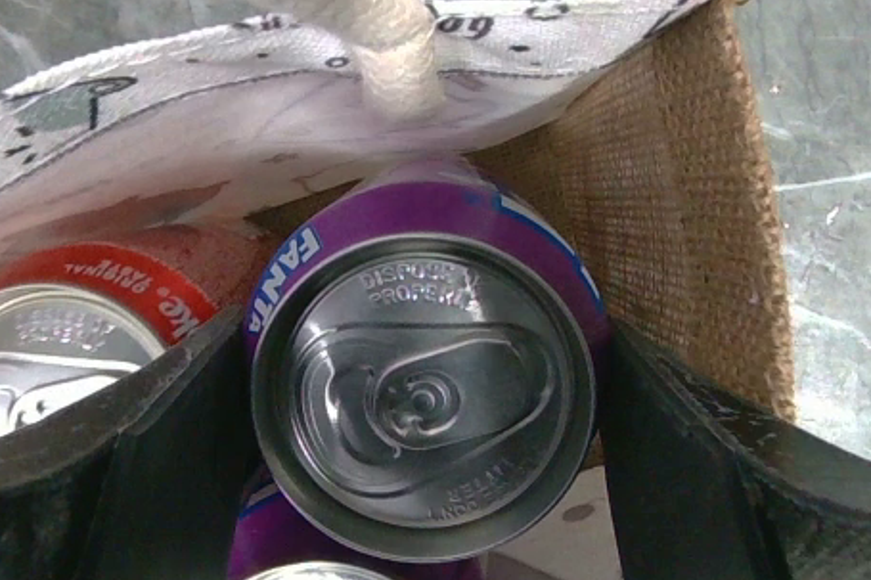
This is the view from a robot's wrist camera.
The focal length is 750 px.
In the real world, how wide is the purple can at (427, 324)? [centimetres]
I'd put it at 6.0 centimetres.

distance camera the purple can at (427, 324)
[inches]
The camera is 4.5 inches from the purple can at (427, 324).

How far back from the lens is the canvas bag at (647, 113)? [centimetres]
12.5 centimetres from the camera.

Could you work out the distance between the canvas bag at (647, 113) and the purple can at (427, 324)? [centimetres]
The distance is about 5.1 centimetres.

